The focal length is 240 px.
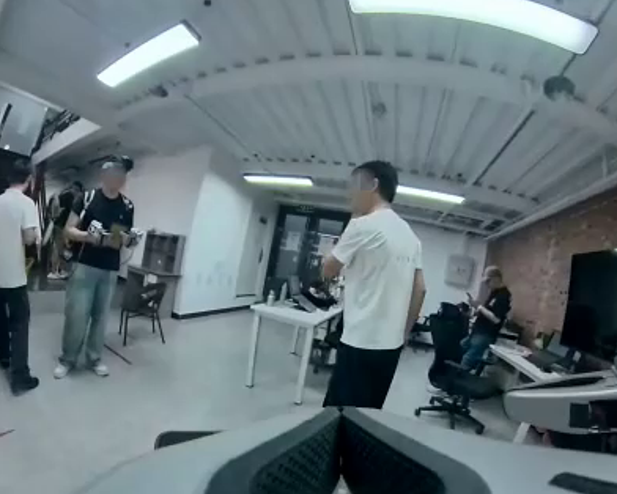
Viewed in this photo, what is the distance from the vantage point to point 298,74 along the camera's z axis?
6.114ft

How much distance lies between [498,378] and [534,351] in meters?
1.26

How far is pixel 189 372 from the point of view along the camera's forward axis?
6.379 feet

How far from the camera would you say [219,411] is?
1.46 meters

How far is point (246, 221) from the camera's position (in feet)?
16.05

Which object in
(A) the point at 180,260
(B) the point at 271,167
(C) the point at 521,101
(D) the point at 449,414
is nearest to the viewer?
(C) the point at 521,101

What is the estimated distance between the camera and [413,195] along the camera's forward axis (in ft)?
13.07

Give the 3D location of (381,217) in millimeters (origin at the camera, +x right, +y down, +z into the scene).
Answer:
(313, -132, 1009)

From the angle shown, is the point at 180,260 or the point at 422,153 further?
the point at 180,260

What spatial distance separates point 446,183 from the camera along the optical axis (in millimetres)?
3237

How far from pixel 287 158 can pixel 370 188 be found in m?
3.20

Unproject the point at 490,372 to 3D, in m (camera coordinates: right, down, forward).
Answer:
(2.580, 1.700, 2.483)

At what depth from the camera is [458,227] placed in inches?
166.80

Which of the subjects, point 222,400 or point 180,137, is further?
point 180,137

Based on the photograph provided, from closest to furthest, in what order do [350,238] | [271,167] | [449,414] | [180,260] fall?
[350,238], [449,414], [180,260], [271,167]

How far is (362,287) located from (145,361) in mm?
2251

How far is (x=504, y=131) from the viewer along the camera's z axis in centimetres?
187.6

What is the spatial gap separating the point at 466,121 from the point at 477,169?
96.7cm

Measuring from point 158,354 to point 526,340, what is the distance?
13.982 ft

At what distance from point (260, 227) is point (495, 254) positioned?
4.87 meters

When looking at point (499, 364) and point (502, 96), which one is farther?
point (499, 364)

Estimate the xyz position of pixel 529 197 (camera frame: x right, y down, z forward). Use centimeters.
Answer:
(326.0, -91.2, 275.2)

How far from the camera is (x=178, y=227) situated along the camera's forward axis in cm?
368.1
